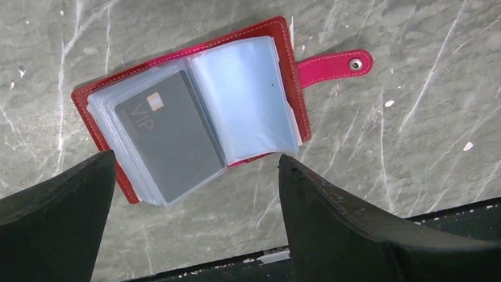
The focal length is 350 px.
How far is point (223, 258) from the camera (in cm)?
33.7
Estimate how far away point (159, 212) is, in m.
0.302
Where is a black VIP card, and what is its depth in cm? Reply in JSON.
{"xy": [160, 115], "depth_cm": 23.7}
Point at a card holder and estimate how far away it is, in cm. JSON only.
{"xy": [350, 64], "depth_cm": 25.9}
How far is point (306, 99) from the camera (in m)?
0.281
